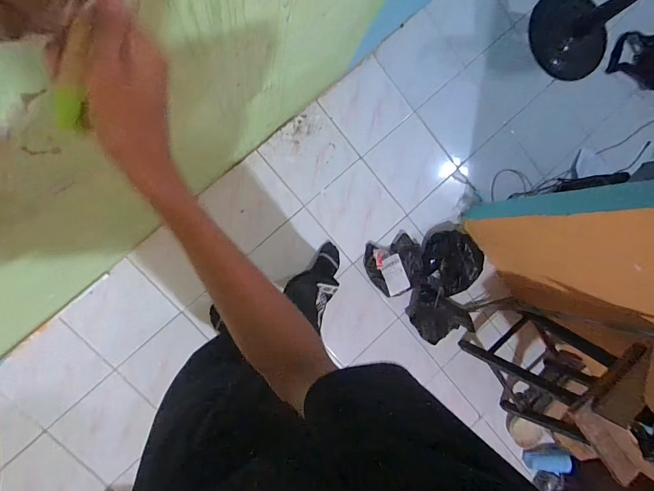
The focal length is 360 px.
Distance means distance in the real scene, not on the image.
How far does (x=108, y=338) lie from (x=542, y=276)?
1.563 meters

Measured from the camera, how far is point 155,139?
0.261 metres

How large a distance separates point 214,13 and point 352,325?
1193mm

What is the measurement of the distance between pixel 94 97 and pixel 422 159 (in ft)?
4.394

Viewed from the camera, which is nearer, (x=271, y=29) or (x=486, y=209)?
(x=271, y=29)

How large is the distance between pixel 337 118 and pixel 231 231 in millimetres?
604

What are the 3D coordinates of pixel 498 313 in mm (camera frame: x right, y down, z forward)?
(694, 277, 1448)

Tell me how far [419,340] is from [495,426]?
529 mm

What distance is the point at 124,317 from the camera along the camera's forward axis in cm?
127.8

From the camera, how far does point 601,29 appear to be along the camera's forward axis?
5.088 feet

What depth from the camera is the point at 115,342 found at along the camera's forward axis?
4.182 feet

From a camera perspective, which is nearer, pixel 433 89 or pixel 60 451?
pixel 60 451

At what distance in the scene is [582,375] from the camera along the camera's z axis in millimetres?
1355

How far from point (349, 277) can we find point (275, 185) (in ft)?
1.506

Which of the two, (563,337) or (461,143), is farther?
(461,143)

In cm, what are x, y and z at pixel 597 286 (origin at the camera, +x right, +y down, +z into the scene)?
(83.2, 12.6, 109.9)

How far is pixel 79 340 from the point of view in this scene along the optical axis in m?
1.238

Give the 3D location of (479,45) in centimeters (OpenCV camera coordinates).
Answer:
(64.3, -84.1, 150.1)

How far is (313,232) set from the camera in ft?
4.530

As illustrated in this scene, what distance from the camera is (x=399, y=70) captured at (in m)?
1.529

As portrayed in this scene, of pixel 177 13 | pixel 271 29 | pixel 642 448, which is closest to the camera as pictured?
pixel 177 13

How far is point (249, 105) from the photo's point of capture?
33.91 inches

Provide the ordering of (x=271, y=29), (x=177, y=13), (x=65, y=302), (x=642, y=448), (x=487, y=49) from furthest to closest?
(x=487, y=49)
(x=65, y=302)
(x=642, y=448)
(x=271, y=29)
(x=177, y=13)
